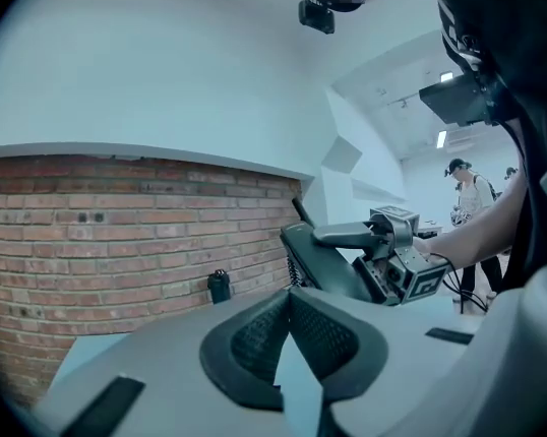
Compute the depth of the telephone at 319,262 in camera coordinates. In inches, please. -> Looks like 6.9 inches.
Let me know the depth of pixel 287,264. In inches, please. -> Depth: 34.9 inches.
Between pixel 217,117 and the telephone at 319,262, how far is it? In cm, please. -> That's roughly 68.4 centimeters.
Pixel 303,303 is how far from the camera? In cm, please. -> About 8.8 centimeters from the camera.
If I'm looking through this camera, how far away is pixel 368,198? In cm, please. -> Roughly 199.1 centimeters.
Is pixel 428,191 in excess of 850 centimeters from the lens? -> no
